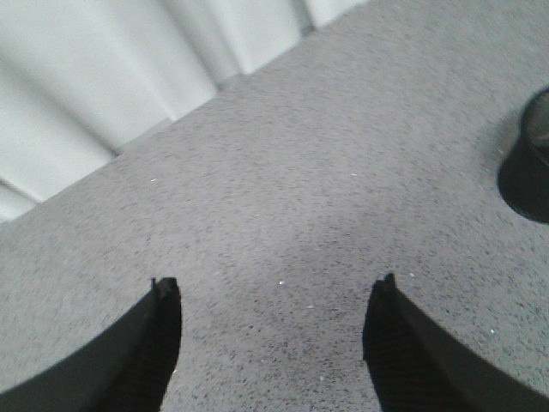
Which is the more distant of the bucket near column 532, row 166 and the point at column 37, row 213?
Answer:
The point at column 37, row 213.
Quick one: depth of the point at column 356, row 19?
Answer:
~54.5 centimetres.
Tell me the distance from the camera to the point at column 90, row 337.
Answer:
~43.3 centimetres.
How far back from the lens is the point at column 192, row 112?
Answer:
~53.5 centimetres.
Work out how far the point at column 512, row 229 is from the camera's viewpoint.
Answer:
~39.5 centimetres.
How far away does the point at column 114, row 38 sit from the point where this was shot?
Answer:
~39.4 centimetres.
